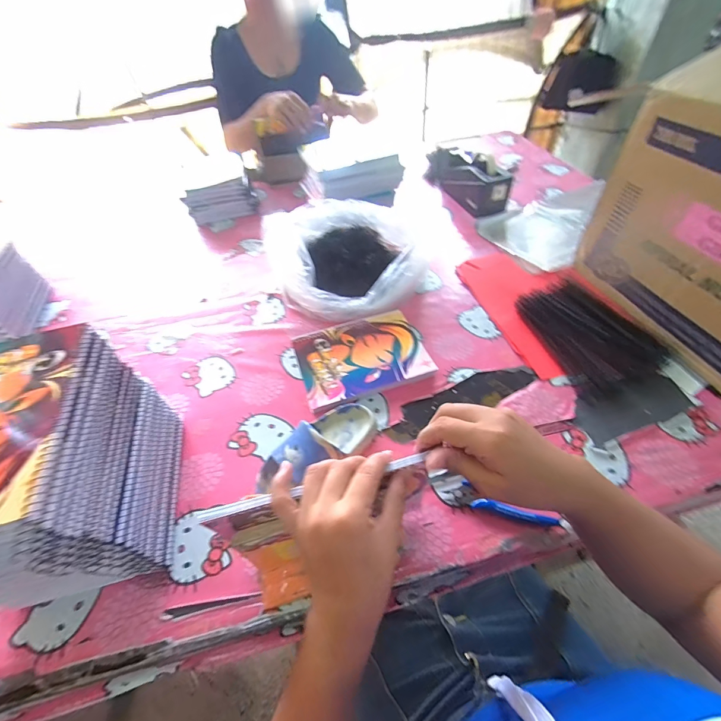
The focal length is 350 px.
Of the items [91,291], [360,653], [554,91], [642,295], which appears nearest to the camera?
[360,653]

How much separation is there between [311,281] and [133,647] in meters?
0.50

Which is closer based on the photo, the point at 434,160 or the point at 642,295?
the point at 642,295

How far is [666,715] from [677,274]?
1.768ft

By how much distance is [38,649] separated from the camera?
1.129 feet

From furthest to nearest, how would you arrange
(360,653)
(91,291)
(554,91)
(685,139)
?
(554,91) > (91,291) > (685,139) > (360,653)

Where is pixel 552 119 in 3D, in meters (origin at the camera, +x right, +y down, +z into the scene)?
(1.120, -1.407, 2.018)

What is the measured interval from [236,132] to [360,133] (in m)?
0.74

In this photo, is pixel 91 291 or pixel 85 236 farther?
pixel 85 236

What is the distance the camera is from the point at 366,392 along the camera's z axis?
51.1 centimetres

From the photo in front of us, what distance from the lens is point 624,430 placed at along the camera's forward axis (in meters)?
0.47

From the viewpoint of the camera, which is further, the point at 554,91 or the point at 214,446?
the point at 554,91

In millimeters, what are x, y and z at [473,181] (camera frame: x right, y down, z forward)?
(269, -428, 828)

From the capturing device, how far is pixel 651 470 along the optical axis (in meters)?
0.43

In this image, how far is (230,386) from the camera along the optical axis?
0.55 metres

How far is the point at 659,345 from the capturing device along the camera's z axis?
544mm

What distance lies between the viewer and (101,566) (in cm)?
29.0

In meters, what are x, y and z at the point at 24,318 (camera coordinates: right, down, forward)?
(-0.620, -0.077, 0.639)

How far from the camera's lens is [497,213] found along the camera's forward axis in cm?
85.8

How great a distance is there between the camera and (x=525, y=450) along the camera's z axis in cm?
26.1

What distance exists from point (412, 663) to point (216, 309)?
0.64m

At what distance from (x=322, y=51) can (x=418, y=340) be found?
119.0 centimetres

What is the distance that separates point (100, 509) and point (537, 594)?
549 millimetres
